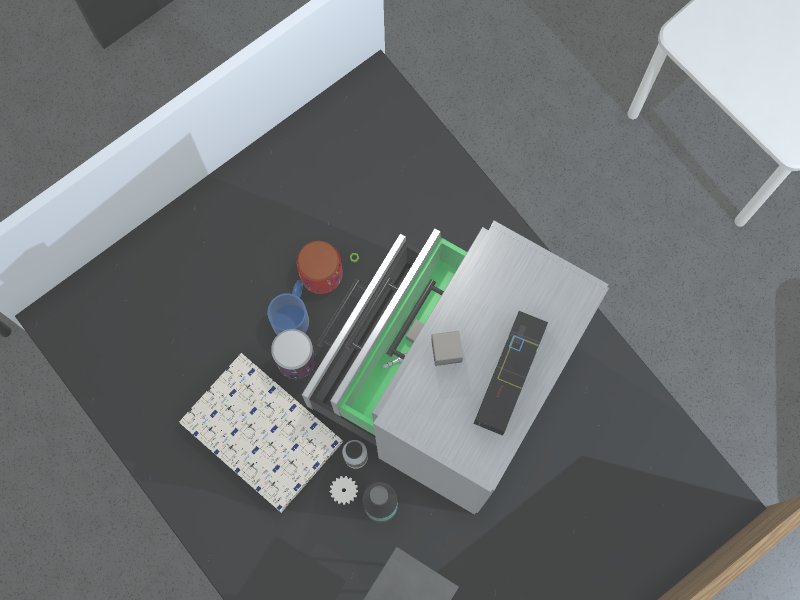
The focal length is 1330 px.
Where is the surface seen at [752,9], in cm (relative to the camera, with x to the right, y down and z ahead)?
(77.6, -64.0, 293.1)

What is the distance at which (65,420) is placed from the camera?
3.188 meters

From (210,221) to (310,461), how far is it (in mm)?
505

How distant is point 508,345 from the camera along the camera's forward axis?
1987 millimetres

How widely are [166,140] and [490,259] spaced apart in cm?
63.7

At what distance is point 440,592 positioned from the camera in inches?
88.97

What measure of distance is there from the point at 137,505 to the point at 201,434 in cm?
79.2

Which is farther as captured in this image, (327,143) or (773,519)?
(327,143)

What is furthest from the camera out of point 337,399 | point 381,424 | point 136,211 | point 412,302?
point 136,211

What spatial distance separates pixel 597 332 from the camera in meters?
2.500

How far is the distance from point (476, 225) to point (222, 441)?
63.0cm

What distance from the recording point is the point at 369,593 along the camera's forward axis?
7.414 feet

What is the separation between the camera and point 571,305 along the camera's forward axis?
2042 mm

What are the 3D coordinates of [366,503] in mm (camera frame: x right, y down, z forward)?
(-57, 348, 2274)

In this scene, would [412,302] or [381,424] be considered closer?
[381,424]

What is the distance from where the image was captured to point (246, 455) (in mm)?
2422

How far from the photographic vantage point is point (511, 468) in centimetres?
244.2

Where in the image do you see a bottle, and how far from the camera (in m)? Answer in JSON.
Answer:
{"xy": [380, 502], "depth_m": 2.199}

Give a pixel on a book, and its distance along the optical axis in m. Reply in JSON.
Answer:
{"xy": [261, 432], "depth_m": 2.432}
